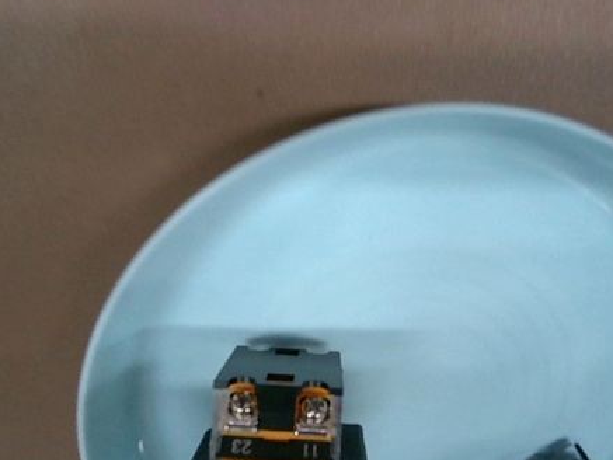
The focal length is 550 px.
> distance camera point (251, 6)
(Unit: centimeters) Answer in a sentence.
Point (251, 6) appears at a camera distance of 12.3 centimetres.
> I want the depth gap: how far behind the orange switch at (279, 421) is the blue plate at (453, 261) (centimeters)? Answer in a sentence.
The blue plate at (453, 261) sits deeper in the scene than the orange switch at (279, 421), by 2.6 centimetres.
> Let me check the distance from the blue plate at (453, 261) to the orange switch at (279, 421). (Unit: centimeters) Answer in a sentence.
The direct distance between the blue plate at (453, 261) and the orange switch at (279, 421) works out to 6.3 centimetres.
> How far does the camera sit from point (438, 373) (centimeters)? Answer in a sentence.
From the viewpoint of this photo, point (438, 373) is 15.9 centimetres away.
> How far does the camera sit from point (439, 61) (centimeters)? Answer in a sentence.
In this image, the depth of point (439, 61) is roughly 12.9 centimetres.
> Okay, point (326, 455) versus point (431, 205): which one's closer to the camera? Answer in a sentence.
Depth-wise, of point (326, 455) and point (431, 205), the nearer is point (326, 455).
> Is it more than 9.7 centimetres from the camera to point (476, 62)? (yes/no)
yes
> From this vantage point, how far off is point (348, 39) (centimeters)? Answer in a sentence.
The image puts point (348, 39) at a depth of 12.6 centimetres.
